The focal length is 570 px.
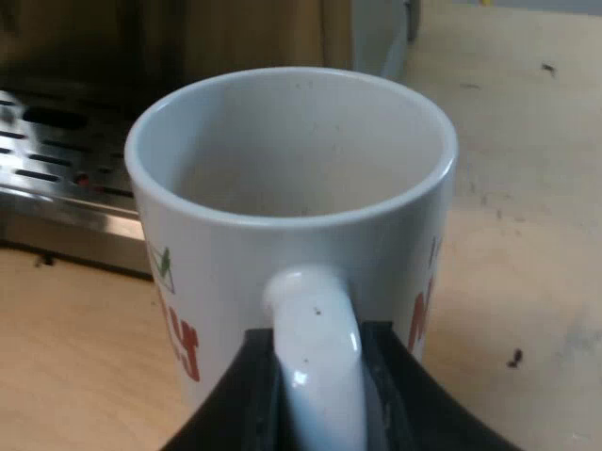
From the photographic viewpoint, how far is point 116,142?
401 mm

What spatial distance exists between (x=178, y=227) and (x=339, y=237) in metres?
0.035

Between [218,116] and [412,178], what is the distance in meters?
0.061

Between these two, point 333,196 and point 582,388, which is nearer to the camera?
point 333,196

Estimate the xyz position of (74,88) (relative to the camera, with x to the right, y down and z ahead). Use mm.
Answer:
(-168, -102, 435)

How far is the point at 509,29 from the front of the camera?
1.841ft

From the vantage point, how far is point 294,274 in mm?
120

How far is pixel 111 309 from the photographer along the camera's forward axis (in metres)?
0.375

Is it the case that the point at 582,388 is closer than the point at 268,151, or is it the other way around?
the point at 268,151

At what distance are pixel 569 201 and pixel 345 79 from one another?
29.6 centimetres

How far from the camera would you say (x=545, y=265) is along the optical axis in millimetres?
373

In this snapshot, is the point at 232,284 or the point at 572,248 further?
the point at 572,248

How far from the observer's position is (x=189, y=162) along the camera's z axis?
171 millimetres

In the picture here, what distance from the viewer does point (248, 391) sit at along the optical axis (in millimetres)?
84

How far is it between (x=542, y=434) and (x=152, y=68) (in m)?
0.332

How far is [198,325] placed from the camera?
0.139 meters

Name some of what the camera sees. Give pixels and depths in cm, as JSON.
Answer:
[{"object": "drip tray", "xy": [56, 160], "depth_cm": 39.1}, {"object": "empty mug", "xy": [292, 188], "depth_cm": 19.4}]

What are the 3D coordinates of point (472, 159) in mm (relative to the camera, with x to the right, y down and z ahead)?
(132, -51, 445)
